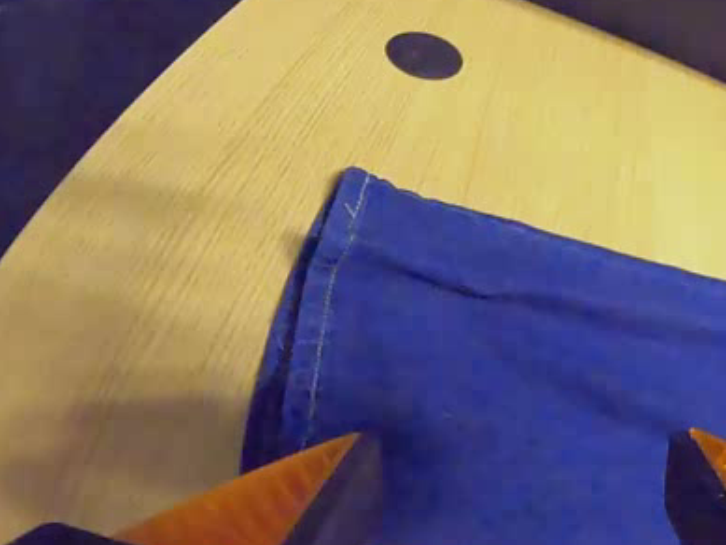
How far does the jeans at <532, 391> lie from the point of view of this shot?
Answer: around 27.7 centimetres
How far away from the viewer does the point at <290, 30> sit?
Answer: around 39.1 centimetres
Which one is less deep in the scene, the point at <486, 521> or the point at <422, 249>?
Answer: the point at <486, 521>
